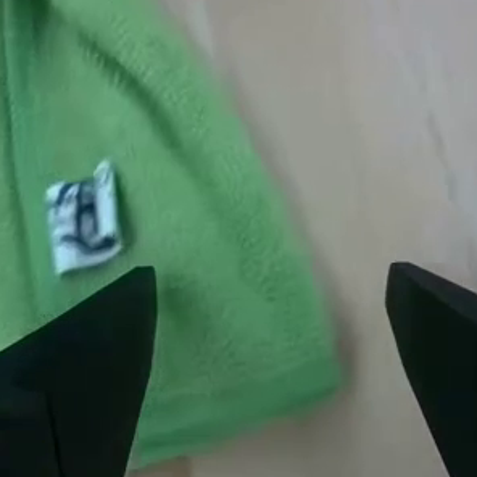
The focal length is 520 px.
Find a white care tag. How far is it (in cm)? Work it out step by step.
Location: (84, 218)
Opposite edges: (79, 181), (90, 266)
Size in pixels = sqrt((90 - 79)^2 + (266 - 181)^2) = 86 px
True size ≈ 2.3 cm
Depth = focal length * true size / size in pixels = 520 * 2.3 / 86 = 13.9 cm
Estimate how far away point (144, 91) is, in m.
0.14
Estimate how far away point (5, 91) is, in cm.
15.4
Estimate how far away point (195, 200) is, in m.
0.14
